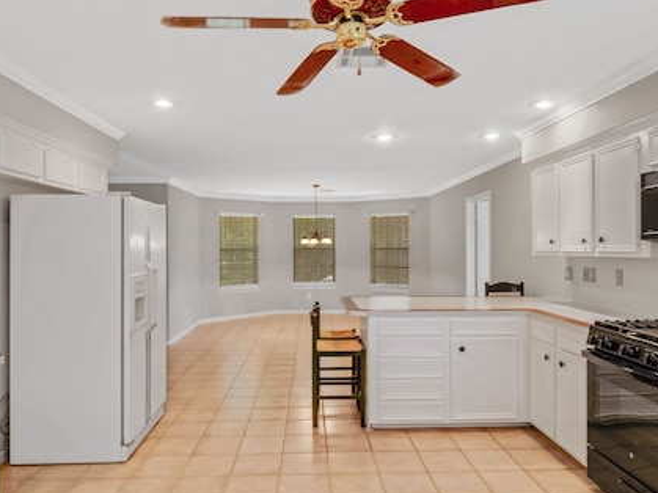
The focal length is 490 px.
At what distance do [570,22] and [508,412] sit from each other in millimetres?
2741

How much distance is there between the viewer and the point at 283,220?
32.7ft

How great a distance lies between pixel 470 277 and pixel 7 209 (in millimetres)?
5934

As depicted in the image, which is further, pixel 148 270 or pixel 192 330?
pixel 192 330

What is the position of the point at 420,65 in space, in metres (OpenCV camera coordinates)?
(0.36, -0.73, 1.99)

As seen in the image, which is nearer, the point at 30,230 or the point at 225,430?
the point at 30,230

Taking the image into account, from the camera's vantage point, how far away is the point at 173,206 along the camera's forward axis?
7.22 metres

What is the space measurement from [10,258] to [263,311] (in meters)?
6.89

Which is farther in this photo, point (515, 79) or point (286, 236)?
point (286, 236)

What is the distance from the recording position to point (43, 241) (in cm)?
313

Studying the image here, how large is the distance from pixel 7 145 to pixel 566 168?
387 cm

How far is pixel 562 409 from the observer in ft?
10.8

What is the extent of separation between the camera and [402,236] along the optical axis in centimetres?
974

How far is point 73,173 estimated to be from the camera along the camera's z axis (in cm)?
366

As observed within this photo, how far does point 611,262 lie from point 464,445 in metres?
1.73

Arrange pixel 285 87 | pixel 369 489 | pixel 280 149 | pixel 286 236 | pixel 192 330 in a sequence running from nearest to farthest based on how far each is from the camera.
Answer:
pixel 285 87 → pixel 369 489 → pixel 280 149 → pixel 192 330 → pixel 286 236

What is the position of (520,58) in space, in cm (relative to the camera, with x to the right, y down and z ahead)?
(110, -109, 287)

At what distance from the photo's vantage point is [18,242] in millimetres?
3109

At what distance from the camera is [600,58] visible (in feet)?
9.52

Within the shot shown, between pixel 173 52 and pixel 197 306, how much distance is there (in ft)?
20.9

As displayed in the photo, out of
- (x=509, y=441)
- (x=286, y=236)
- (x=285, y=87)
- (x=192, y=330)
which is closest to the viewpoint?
(x=285, y=87)

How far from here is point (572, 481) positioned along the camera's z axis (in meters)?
3.00

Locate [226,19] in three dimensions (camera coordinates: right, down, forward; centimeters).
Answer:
(-34, -76, 162)
